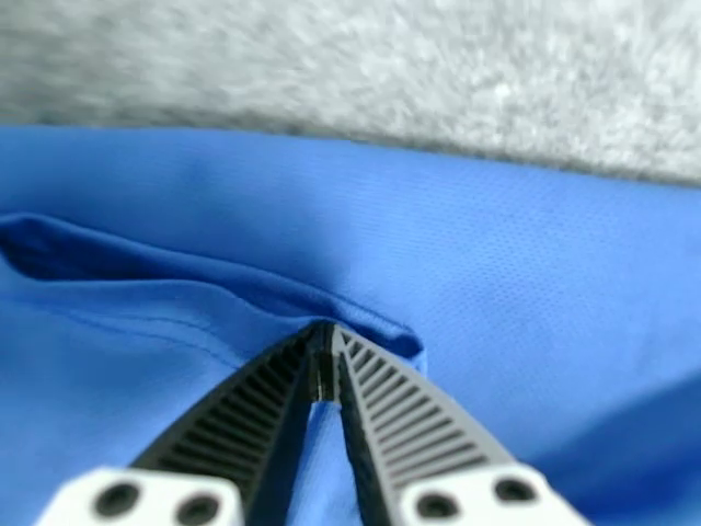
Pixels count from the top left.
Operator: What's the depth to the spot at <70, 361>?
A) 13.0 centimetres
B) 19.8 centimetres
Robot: A)
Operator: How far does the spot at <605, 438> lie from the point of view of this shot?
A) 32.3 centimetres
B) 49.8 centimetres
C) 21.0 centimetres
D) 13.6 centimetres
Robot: D)
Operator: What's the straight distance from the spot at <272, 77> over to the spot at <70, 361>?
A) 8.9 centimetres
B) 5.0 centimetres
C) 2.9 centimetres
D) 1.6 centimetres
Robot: A)
